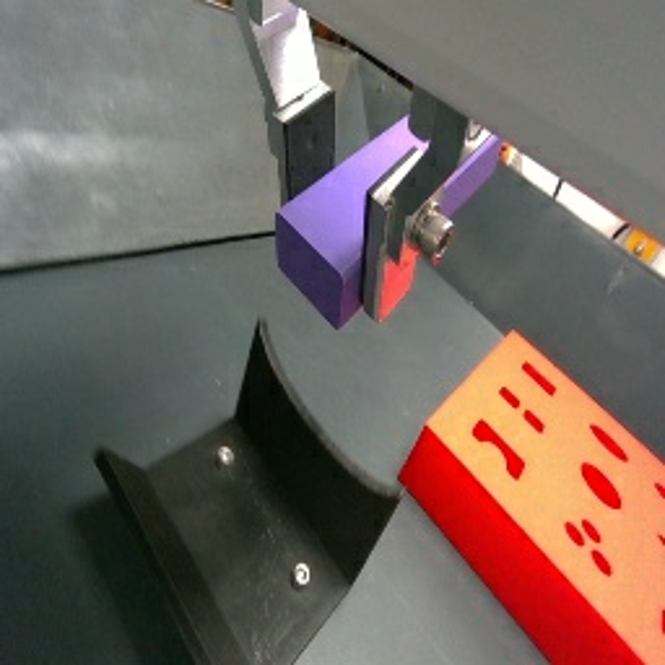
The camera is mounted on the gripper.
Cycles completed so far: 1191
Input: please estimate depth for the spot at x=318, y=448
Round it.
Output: Around 24 cm
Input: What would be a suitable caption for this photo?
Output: A gripper holds a purple block above a black cradle, beside a red block with cutouts.
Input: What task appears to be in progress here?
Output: The gripper seems to be moving a purple block, perhaps to place it somewhere on the work surface.
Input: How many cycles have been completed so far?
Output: 1191 cycles have been completed so far.
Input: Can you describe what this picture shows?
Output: Gripper fingers hold a purple block over a dark grey surface, where a black curved bracket with two screws sits next to a red-sided block with an orange top and shaped holes.
